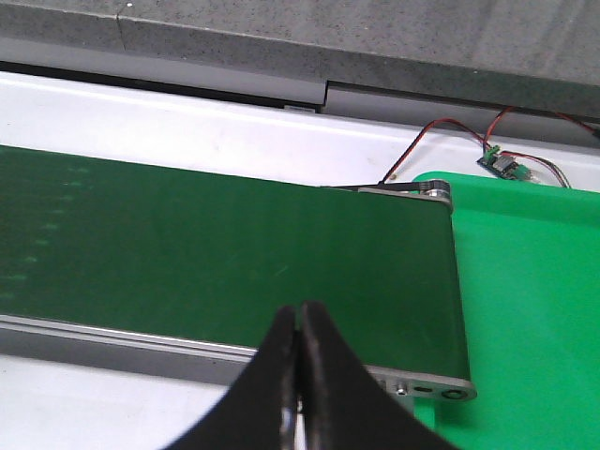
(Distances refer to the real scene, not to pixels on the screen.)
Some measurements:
Straight-line distance, the point at (475, 48) to the point at (304, 344): 49.0 cm.
The actual distance between the point at (99, 36) and the point at (30, 92) is close to 11.5 cm.
The camera sees the point at (236, 55) at a depth of 49.5 cm.
The depth at the point at (186, 137) is 50.7 cm.
